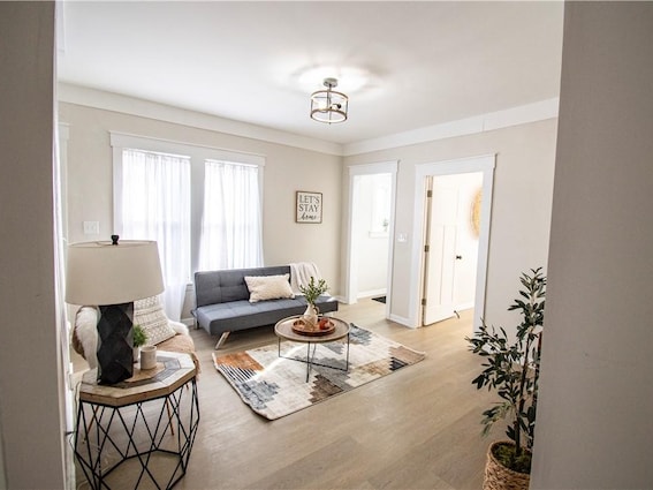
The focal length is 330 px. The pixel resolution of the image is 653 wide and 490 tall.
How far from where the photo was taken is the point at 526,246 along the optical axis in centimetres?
318

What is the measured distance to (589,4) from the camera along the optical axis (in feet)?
2.00

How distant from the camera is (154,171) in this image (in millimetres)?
3740

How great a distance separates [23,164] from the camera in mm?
667

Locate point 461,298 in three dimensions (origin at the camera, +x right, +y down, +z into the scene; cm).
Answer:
(208, 82, 493)

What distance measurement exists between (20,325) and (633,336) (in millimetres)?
1157

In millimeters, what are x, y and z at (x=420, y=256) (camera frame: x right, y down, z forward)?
(1258, 152, 4263)

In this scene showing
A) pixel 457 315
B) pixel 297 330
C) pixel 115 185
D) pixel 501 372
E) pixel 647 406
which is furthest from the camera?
pixel 457 315

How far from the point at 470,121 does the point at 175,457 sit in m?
3.98

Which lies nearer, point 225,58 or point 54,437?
point 54,437

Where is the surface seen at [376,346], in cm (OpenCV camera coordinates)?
(57, 115, 366)

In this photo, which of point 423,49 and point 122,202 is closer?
point 423,49

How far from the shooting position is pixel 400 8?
5.75ft

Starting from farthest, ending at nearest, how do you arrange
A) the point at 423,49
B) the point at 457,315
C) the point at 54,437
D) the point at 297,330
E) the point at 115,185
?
the point at 457,315
the point at 115,185
the point at 297,330
the point at 423,49
the point at 54,437

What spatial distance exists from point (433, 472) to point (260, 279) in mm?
2861

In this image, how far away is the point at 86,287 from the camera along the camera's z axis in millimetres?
1430

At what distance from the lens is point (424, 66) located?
2396 mm

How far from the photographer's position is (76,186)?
3338 mm

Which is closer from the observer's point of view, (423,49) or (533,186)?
(423,49)

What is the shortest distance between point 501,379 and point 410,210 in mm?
3113

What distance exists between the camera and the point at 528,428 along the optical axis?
1.40 m

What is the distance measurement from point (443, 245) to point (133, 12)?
3996 millimetres

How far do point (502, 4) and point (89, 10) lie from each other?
229 cm
